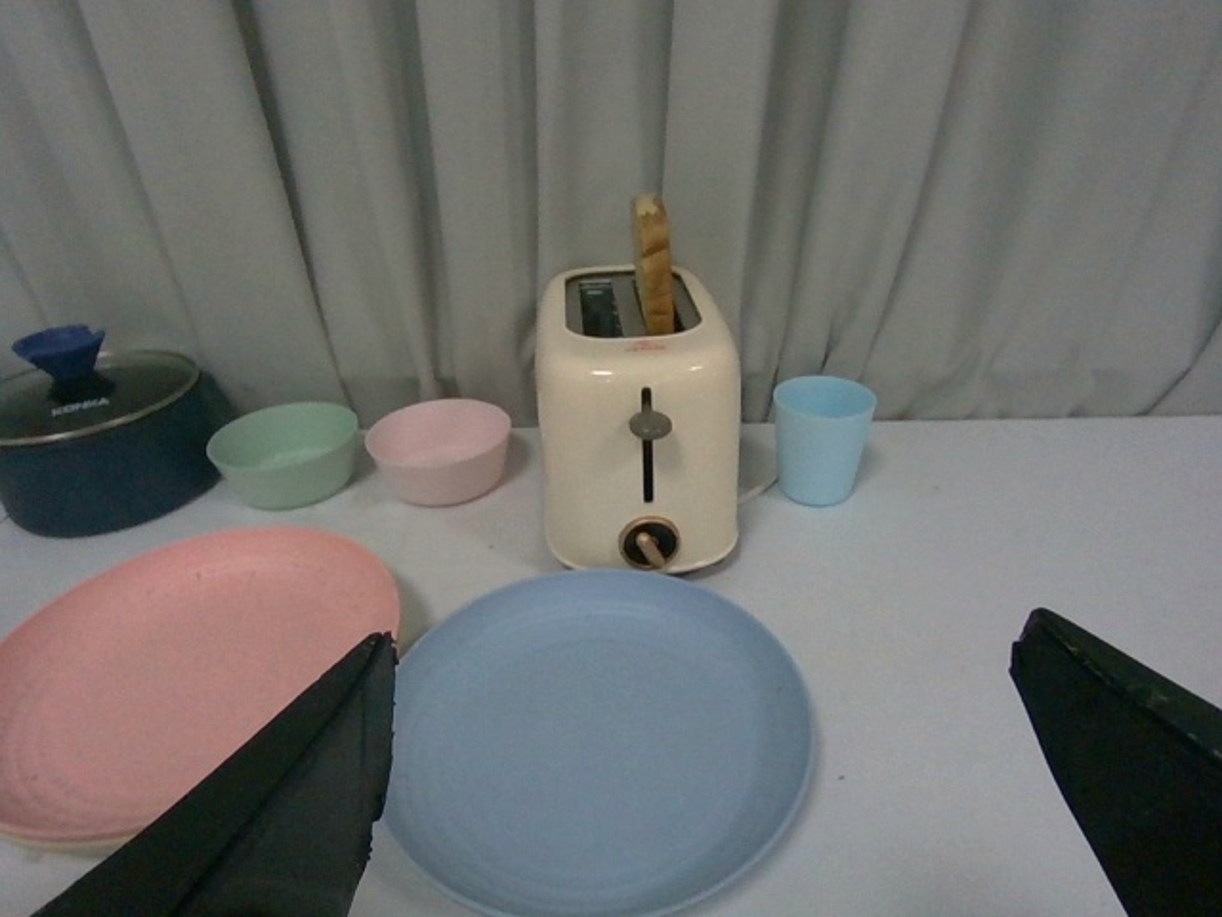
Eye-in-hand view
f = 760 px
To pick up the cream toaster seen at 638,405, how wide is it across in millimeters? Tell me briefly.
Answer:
Something like 126 mm.
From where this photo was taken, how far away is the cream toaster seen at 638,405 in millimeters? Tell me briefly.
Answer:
That's 450 mm.
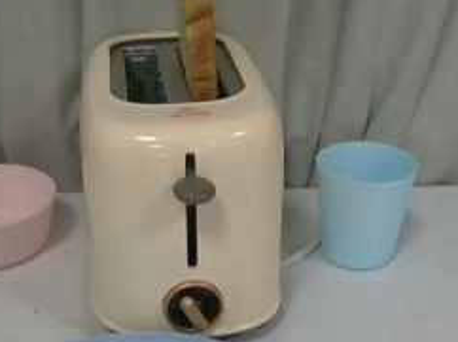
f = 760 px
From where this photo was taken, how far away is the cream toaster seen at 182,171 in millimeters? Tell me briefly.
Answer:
That's 450 mm.
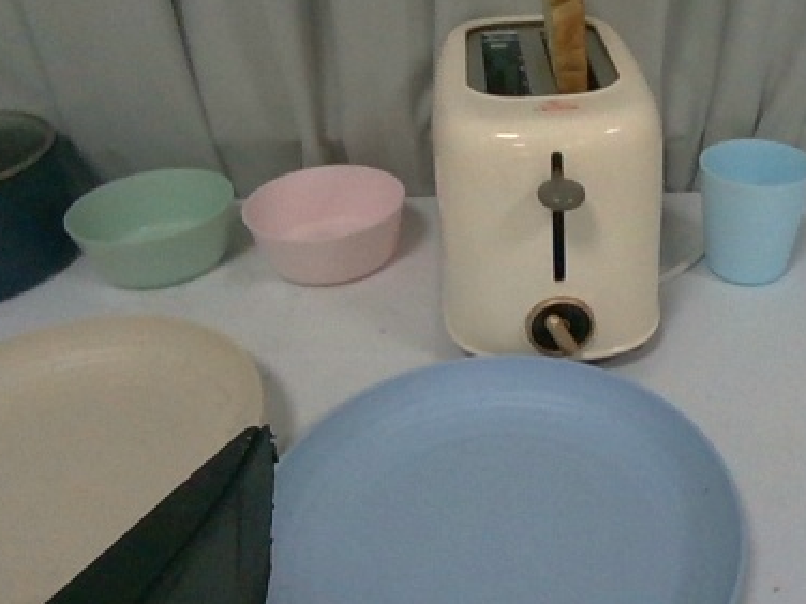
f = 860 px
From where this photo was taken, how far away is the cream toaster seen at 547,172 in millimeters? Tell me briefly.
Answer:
That's 450 mm.
